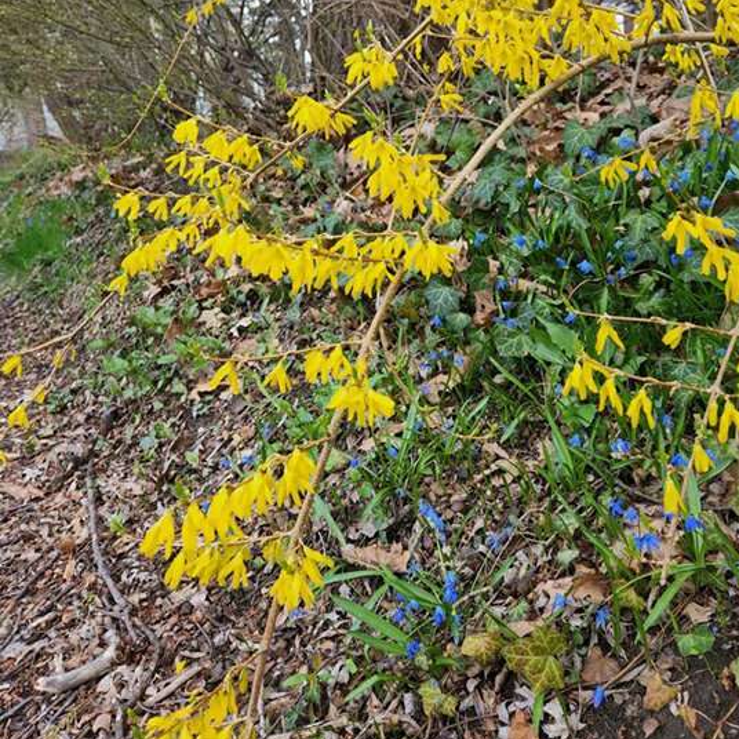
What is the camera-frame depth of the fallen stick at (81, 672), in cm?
85.7
